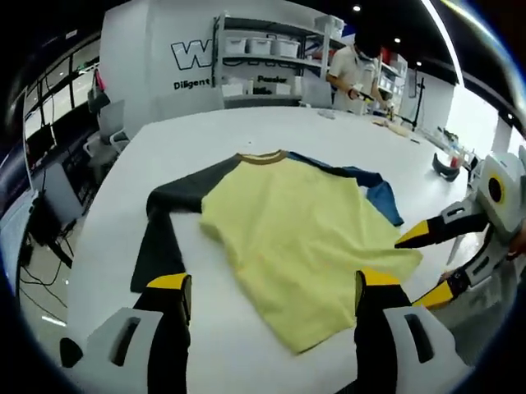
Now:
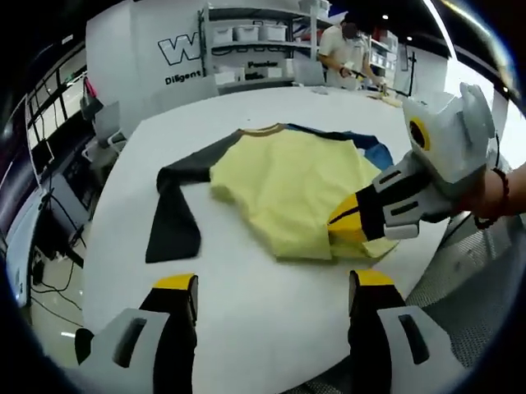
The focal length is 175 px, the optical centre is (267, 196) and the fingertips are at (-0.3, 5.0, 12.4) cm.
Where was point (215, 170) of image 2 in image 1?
[207, 201]
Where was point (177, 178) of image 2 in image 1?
[168, 205]
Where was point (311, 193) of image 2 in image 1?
[304, 239]
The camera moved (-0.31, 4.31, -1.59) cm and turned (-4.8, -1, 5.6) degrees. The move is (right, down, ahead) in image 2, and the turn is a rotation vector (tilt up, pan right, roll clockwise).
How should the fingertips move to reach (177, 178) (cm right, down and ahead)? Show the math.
In image 1: (168, 205)
Lens distortion: too large to triangulate
Depth ≈ 29.0 cm
Right of the camera ≈ -16.4 cm
Down from the camera ≈ -3.4 cm
From the fingertips = (right, down, depth) − fingertips = (-16.4, -3.4, 29.0) − (-0.3, 5.0, 12.4) = (-16.1, -8.4, 16.6) cm
Is that point where the fingertips would close? no
